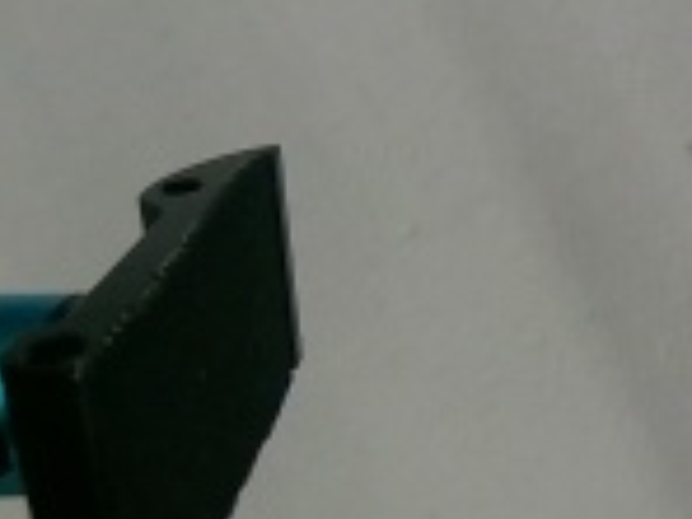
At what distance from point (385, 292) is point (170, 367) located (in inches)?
6.76

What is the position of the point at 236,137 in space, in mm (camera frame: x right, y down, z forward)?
(-26, -31, 261)

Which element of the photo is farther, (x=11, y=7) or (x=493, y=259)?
(x=11, y=7)

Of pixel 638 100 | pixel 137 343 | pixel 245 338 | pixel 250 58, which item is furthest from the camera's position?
pixel 250 58

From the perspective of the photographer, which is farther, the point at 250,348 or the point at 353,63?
the point at 353,63

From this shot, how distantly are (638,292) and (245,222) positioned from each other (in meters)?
0.162

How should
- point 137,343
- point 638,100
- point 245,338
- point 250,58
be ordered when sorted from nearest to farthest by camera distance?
point 137,343 < point 245,338 < point 638,100 < point 250,58

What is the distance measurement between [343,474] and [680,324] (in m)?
0.087

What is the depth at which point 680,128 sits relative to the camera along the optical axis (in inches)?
9.32

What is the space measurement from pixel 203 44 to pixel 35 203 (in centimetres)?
5.7

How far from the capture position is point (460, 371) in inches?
9.71

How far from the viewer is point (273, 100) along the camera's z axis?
0.259 metres

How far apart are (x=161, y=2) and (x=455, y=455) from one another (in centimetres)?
13.5

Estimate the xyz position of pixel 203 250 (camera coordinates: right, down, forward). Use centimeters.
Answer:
(-1.1, -0.1, 8.7)

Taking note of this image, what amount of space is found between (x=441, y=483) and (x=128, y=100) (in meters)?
0.122

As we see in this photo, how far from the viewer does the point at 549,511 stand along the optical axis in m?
0.241

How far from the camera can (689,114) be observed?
0.236 meters

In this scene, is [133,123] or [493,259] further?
[133,123]

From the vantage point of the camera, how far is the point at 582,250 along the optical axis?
9.49 inches

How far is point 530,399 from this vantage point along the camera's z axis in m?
0.243

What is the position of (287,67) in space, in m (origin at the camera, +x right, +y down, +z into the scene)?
(-0.014, -0.048, 0.259)

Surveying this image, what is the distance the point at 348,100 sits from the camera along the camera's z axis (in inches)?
10.05

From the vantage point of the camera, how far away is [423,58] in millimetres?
251
